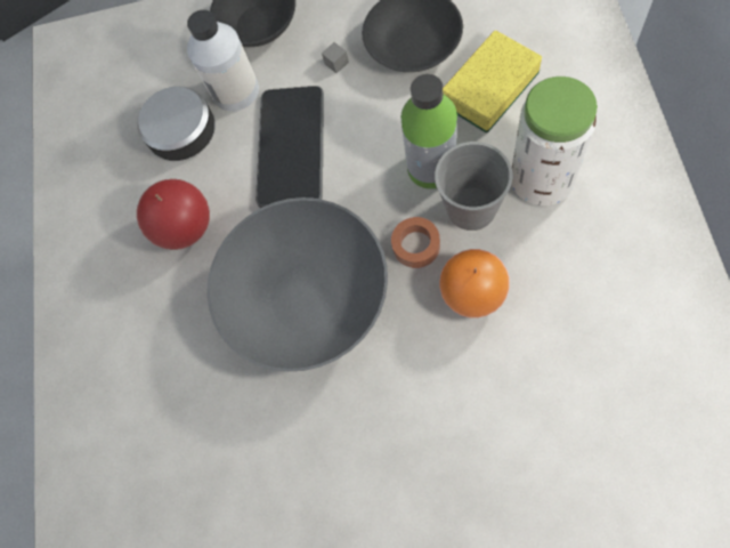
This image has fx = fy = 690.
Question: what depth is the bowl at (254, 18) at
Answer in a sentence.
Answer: In this image, the depth of the bowl at (254, 18) is roughly 0.860 m.

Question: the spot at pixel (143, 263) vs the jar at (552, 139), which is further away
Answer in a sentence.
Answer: Comparing how far the spot at pixel (143, 263) and the jar at (552, 139) are from the camera, the farther is the spot at pixel (143, 263).

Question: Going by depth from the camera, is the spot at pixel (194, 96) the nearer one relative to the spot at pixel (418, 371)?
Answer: no

